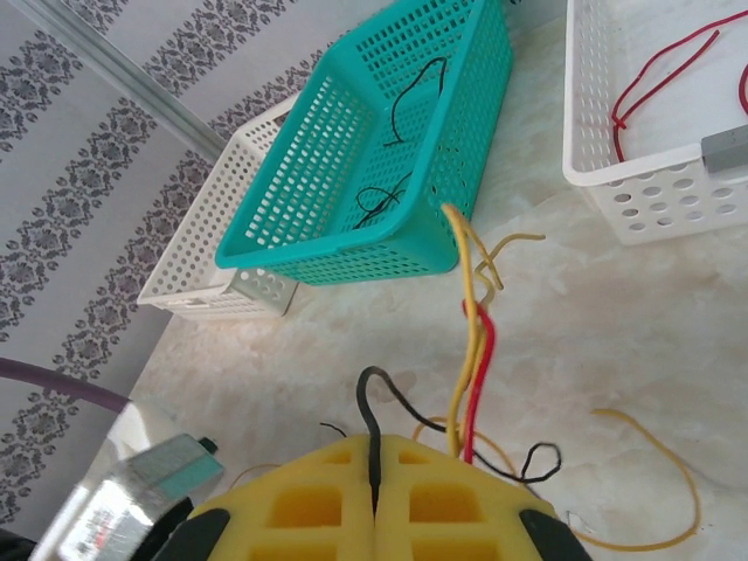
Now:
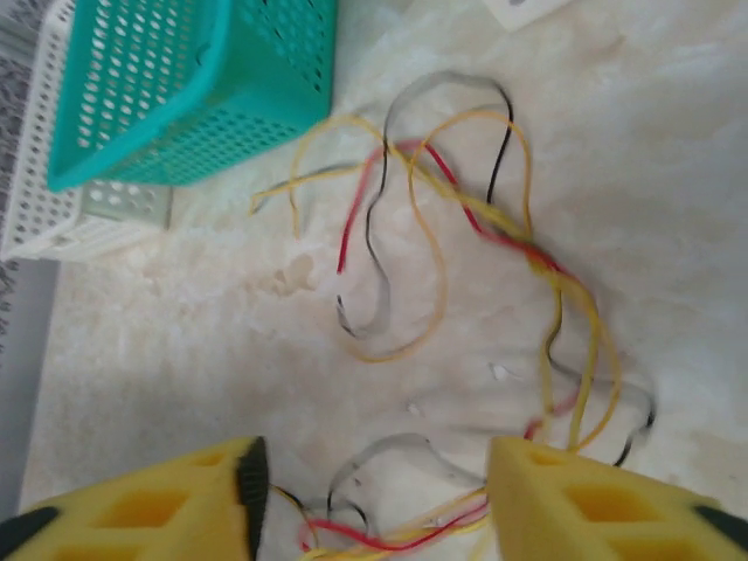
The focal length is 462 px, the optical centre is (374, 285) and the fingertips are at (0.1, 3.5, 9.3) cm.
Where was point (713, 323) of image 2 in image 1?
out of view
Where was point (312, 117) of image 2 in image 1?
[444, 265]
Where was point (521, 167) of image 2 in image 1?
[617, 350]
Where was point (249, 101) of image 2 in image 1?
[405, 244]
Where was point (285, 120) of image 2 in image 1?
[423, 262]
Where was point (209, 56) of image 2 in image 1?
[396, 212]
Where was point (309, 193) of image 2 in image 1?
[425, 323]
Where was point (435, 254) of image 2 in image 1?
[530, 402]
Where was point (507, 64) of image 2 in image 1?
[618, 268]
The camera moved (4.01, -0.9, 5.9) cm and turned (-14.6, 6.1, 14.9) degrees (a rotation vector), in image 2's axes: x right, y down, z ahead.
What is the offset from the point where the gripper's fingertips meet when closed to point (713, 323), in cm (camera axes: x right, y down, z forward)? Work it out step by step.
Same point in image 1: out of view, so can't triangulate
Estimated depth ≈ 16.3 cm
Right of the camera ≈ 12.2 cm
Down from the camera ≈ 1.4 cm
Offset = (right, down, depth) − fingertips = (12.2, 1.4, 16.3) − (0.1, 3.5, 9.3) = (12.1, -2.1, 7.0) cm
If I closed now, would that point be between the fingertips? no
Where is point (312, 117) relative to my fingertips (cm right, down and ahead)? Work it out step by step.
Same point in image 1: (444, 265)
Lens distortion: small
Corrected for the turn = (444, 265) rotated by (14.6, -6.1, -14.9) degrees = (373, 133)
Shift in x = 373 − 312 = 61 px
Pixels from centre = 373 − 374 = -1 px
Depth = (focal length × move right − pixels from centre × move ahead) / shift = (462 × 4.01 − (-1) × 5.9) / 61 = (1852.62 − (-5.9)) / 61 = 1858.52 / 61 = 30.5 cm
Right of the camera = (x − centre x) × depth / focal length = (312 − 374) × 30.5 / 462 = -4.1 cm
Down from the camera = (y − centre y) × depth / focal length = (117 − 285) × 30.5 / 462 = -11.1 cm
Offset = (right, down, depth) − fingertips = (-4.1, -11.1, 30.5) − (0.1, 3.5, 9.3) = (-4.2, -14.6, 21.2) cm
If I closed now, would that point be between the fingertips? no
